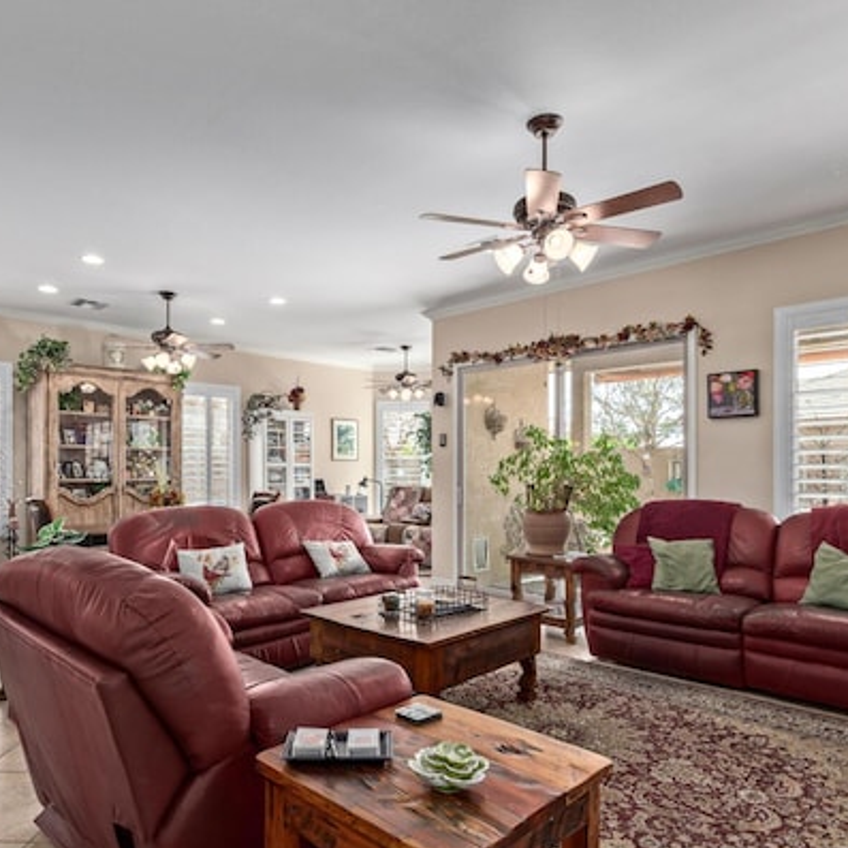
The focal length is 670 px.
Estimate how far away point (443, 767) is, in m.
1.46
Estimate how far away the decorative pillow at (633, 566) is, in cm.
439.1
